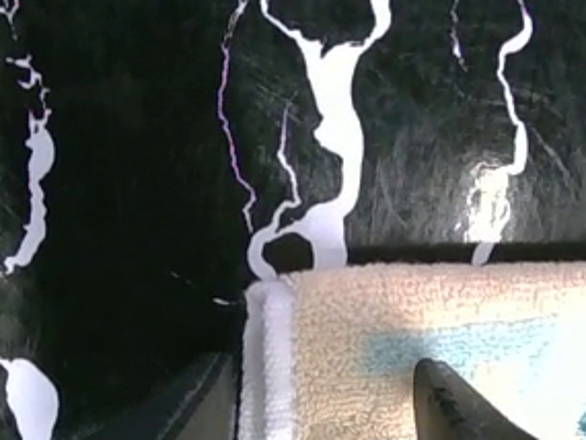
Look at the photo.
1. Depth of the point at [35, 385] from the viewer (inches)? Return JSON.
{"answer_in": 5.6}
2. How much farther off is the point at [556, 122] than the point at [169, 52] (inches)? Return JSON.
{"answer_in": 0.9}
3. How far is the point at [35, 385] away from the point at [81, 426] (inches)? Return JSON.
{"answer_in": 0.5}
4. From this vantage point, how far off is the point at [247, 330] (inches)? Return JSON.
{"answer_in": 6.0}
5. Looking at this photo, what's the depth of the point at [216, 299] (inches)? Return JSON.
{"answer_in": 5.9}
6. Depth reading at the point at [81, 426] (inches)? Return JSON.
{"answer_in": 5.8}
